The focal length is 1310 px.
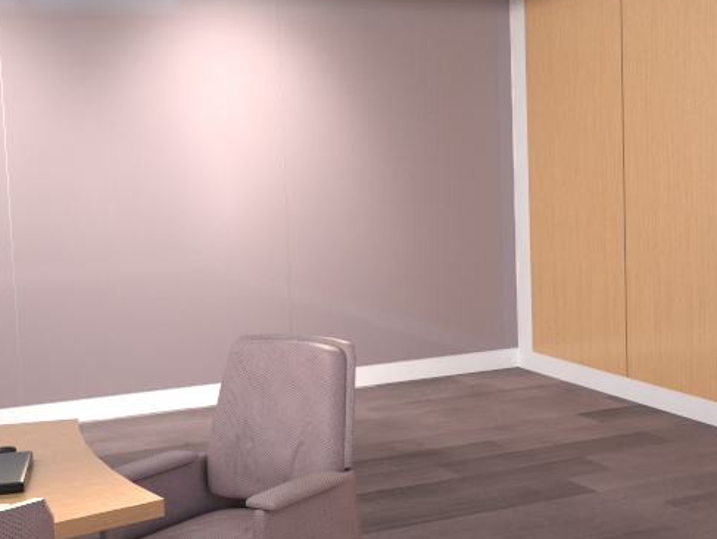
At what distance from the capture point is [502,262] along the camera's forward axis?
8425 millimetres

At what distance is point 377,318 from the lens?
8118 mm

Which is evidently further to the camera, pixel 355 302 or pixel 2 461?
pixel 355 302

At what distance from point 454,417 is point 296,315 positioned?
1305 mm

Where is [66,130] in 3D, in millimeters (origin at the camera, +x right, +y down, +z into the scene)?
(-1582, -761, 7319)

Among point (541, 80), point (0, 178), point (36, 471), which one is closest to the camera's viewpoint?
point (36, 471)

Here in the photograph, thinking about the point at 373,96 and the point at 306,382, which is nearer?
the point at 306,382

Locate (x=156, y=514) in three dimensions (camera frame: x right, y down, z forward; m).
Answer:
(-0.45, 0.56, 3.02)

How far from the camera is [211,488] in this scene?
4050mm

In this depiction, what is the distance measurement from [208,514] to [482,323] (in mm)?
4606

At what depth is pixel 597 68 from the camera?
7392mm

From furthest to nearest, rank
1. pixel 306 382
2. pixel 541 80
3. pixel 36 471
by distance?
pixel 541 80, pixel 306 382, pixel 36 471

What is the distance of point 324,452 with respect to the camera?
379 cm

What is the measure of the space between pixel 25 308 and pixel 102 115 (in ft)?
3.72

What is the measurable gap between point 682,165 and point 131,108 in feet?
10.0

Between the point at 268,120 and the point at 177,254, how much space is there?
0.95 m

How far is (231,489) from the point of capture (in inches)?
158

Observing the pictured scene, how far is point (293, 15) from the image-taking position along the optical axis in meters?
7.75

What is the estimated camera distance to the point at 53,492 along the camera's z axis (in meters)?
3.13

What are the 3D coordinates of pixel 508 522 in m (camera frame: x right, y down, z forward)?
(0.60, 1.01, 5.19)

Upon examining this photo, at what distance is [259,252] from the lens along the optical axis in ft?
25.6

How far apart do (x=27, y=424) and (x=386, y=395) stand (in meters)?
4.08
